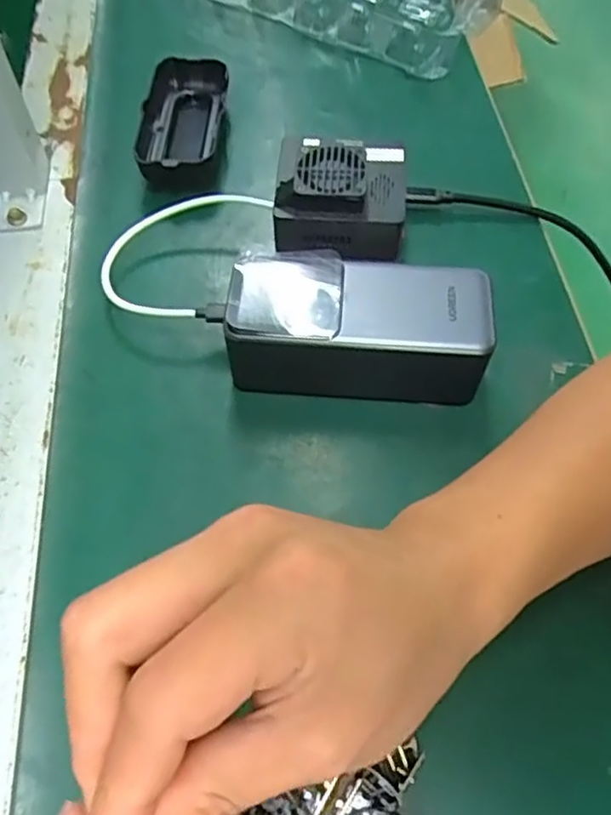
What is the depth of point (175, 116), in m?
0.422
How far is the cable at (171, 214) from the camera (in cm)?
37.2
